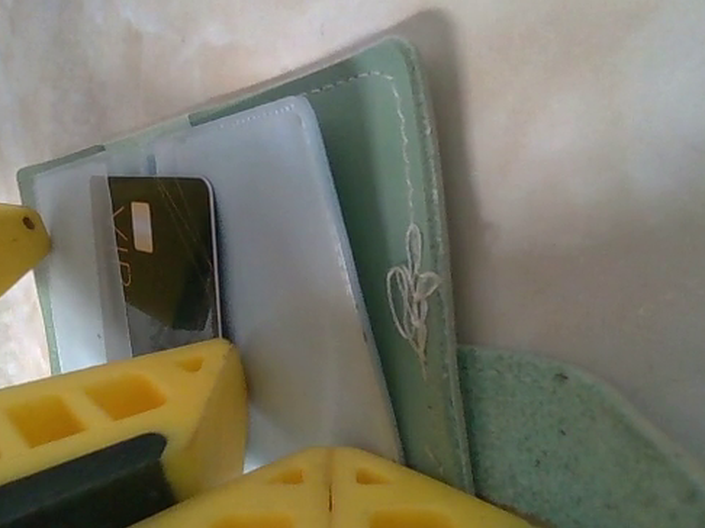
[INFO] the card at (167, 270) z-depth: 4.7 in
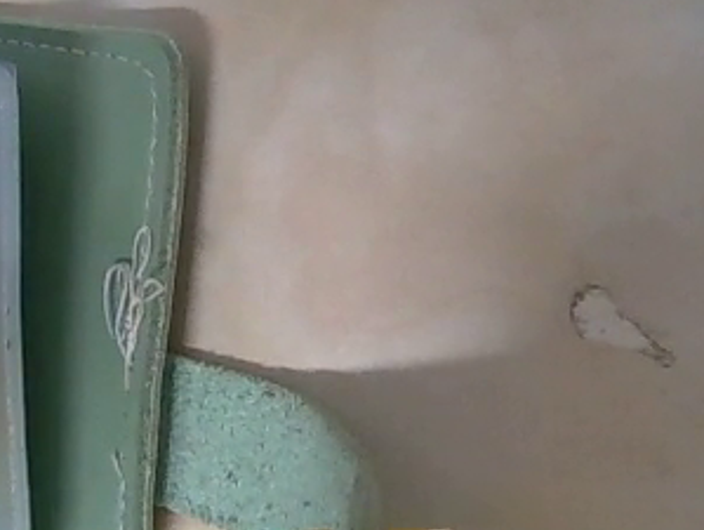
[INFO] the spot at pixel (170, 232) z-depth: 4.7 in
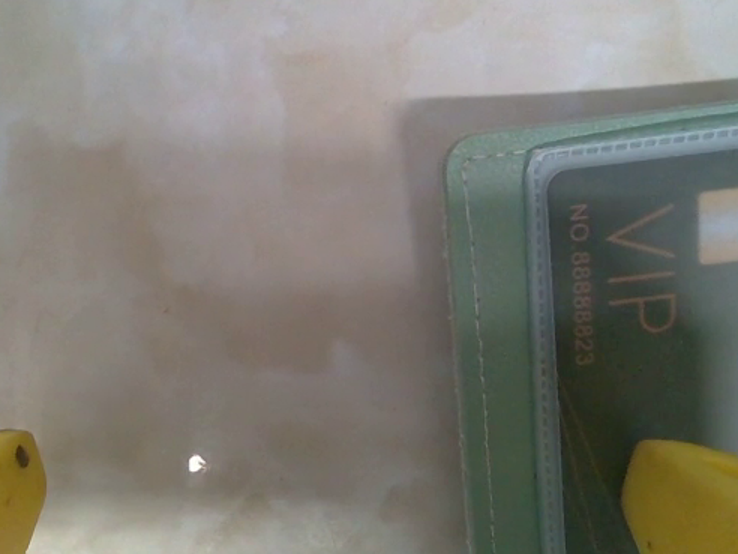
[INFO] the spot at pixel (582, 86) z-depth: 3.7 in
